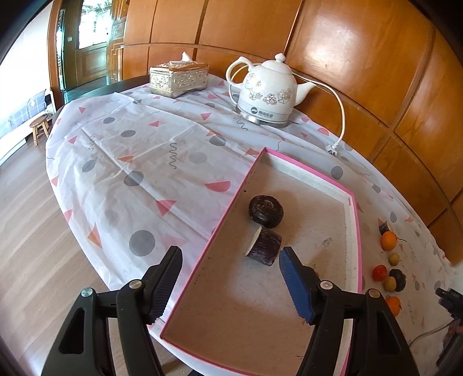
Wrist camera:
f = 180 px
Input: Does the dark round fruit near (266, 210) measure less than 3 in from side to side? Return JSON.
Output: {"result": true}
Input: Given the shallow pink-edged box near (233, 318) and the dark round fruit near (266, 210), return the one closer to the camera. Return JSON.
Output: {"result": "shallow pink-edged box"}
Input: Estimate the camera's range to the white flowered kettle. Give it in inches. Return JSON.
Output: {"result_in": 14.1}
Input: I want to know how far the silver tissue box near (172, 79) is from the camera. Give it in inches. Return JSON.
Output: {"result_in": 15.9}
